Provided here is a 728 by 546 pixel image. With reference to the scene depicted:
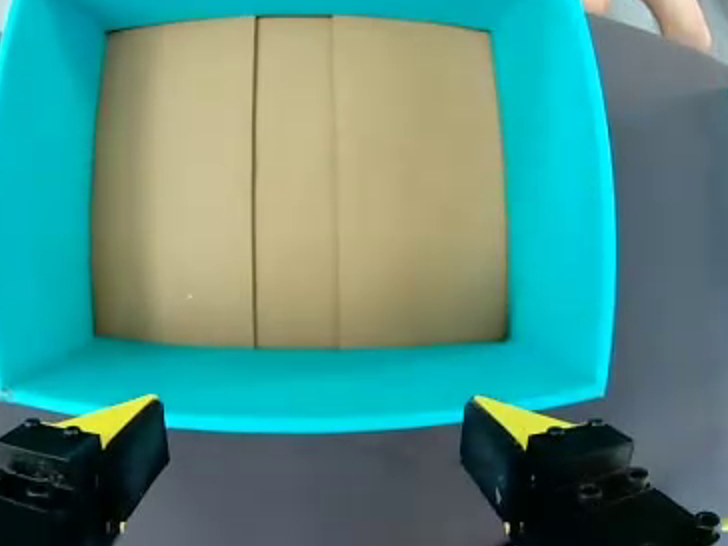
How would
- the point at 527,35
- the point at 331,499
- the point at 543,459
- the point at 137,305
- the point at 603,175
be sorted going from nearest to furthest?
1. the point at 543,459
2. the point at 603,175
3. the point at 527,35
4. the point at 137,305
5. the point at 331,499

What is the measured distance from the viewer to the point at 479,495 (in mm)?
372

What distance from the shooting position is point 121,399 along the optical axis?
203 millimetres

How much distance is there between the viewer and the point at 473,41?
0.332m

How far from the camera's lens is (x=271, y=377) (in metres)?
0.265

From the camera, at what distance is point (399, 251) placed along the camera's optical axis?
0.335 meters

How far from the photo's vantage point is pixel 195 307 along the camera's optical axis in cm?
31.9

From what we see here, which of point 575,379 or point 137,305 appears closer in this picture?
point 575,379

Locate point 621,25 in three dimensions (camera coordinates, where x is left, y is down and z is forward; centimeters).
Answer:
(-30.7, -27.3, 35.9)

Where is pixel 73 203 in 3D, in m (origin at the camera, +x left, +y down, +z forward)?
(0.228, -0.053, 0.273)

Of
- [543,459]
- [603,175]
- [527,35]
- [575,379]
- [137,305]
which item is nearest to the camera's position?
[543,459]

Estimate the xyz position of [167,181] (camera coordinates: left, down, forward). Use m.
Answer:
(0.158, -0.073, 0.309)

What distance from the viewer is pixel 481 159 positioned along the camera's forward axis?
0.340 metres

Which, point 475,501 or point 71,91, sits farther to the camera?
point 475,501

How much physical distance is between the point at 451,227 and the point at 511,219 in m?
0.053

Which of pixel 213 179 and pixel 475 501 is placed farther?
pixel 475 501

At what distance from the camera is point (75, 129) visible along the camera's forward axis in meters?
0.264

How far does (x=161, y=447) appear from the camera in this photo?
0.336 ft

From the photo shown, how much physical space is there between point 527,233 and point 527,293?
0.047 m

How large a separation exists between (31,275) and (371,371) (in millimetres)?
242

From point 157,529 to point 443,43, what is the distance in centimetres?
54.0

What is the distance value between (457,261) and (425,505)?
23.6 centimetres

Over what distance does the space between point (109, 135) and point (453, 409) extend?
33.5cm
